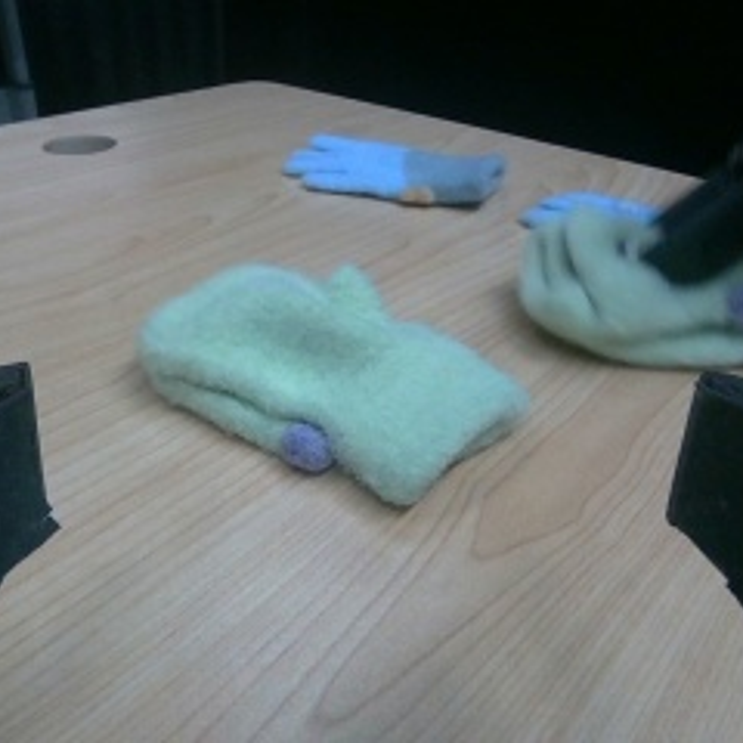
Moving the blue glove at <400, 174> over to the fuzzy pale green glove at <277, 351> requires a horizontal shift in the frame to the left.
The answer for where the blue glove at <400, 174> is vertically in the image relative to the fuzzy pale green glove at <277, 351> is up.
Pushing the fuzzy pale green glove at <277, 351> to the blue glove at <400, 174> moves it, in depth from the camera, farther
